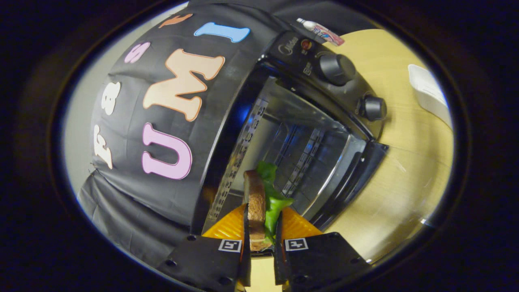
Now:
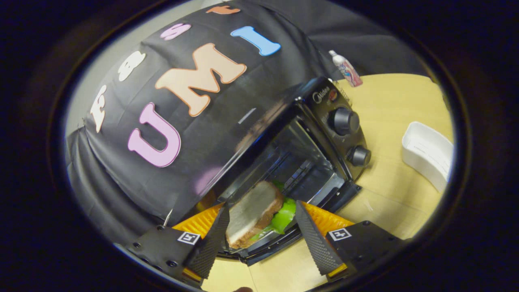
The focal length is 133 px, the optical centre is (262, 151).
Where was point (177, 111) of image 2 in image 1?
[175, 121]
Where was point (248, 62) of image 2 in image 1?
[224, 53]
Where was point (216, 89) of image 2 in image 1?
[203, 87]
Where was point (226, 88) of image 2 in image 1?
[213, 83]
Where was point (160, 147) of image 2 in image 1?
[173, 160]
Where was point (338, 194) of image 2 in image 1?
[363, 159]
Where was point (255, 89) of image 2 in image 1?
[242, 75]
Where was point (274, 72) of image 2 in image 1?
[254, 54]
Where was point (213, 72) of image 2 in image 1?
[194, 73]
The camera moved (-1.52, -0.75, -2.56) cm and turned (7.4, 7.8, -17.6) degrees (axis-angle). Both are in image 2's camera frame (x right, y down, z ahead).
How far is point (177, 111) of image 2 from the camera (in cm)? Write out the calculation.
Match in image 1: (175, 121)
Lens distortion: too large to triangulate
Depth by eye ≈ 46.2 cm
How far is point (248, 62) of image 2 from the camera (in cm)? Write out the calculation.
Match in image 1: (224, 53)
Lens distortion: too large to triangulate
Depth by eye ≈ 49.4 cm
